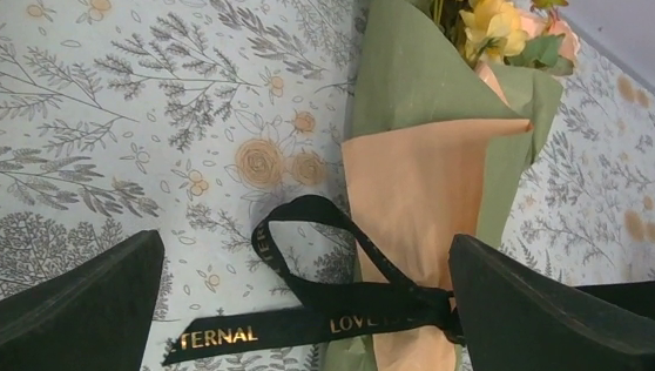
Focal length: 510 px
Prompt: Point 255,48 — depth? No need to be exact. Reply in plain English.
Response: The depth of point 255,48 is 40 cm.

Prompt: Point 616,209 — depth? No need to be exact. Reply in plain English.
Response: The depth of point 616,209 is 61 cm.

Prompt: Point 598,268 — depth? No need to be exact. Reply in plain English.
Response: The depth of point 598,268 is 56 cm.

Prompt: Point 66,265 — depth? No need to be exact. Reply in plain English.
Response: The depth of point 66,265 is 29 cm.

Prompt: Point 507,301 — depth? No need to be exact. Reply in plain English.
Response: The depth of point 507,301 is 11 cm.

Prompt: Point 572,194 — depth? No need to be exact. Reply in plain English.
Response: The depth of point 572,194 is 57 cm.

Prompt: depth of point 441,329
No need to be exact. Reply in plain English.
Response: Point 441,329 sits 34 cm from the camera.

